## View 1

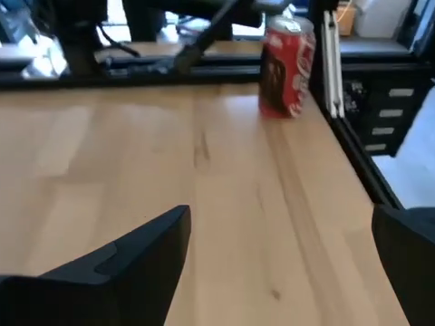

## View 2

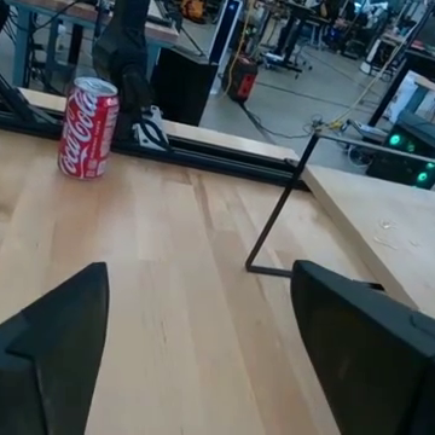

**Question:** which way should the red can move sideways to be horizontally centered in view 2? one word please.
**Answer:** right

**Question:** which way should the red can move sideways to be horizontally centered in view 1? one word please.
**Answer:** left

